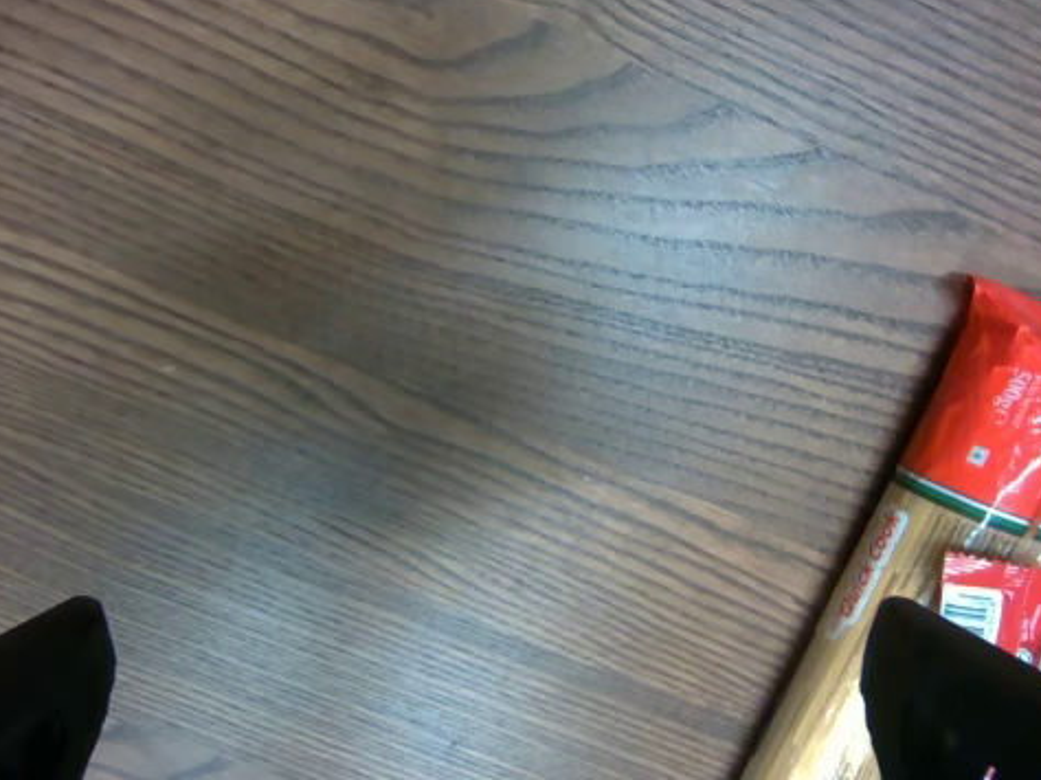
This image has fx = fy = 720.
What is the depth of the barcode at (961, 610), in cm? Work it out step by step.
Physical size ≈ 1.8 cm
Endpoints: (940, 607), (1001, 617)
Apparent size = √((1001 − 940)² + (617 − 607)²) = 62 px
Distance from the camera = focal length × physical size ÷ apparent size = 720 × 1.8 ÷ 62 = 20.9 cm
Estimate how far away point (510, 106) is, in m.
0.22
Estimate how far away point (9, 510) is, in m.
0.25
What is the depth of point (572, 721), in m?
0.27
